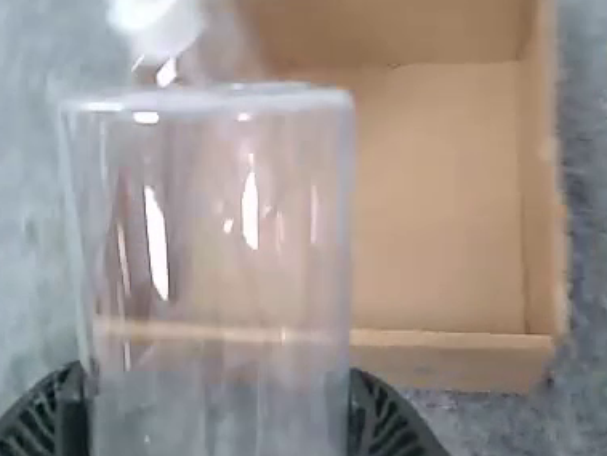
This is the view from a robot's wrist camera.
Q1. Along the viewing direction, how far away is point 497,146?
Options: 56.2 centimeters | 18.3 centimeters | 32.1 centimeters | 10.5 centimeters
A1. 32.1 centimeters

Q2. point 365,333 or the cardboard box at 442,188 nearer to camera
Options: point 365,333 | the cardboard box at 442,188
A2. point 365,333

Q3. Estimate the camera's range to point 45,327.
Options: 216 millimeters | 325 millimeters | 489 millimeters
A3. 325 millimeters

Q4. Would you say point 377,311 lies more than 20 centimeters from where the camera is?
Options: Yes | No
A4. Yes

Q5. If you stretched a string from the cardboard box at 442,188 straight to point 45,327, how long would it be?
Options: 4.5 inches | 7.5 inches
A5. 7.5 inches

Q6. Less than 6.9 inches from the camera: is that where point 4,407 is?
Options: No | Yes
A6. No

